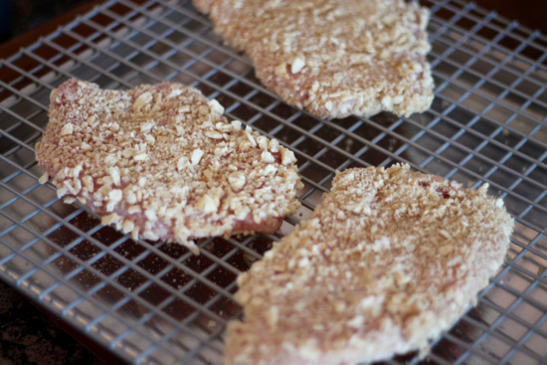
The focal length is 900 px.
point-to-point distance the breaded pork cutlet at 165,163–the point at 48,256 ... 7 centimetres
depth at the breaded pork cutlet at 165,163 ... 40 centimetres
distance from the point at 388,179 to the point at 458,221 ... 4 centimetres
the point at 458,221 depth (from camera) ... 39 centimetres
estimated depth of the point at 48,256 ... 40 centimetres
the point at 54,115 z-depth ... 43 centimetres
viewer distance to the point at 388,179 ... 41 centimetres
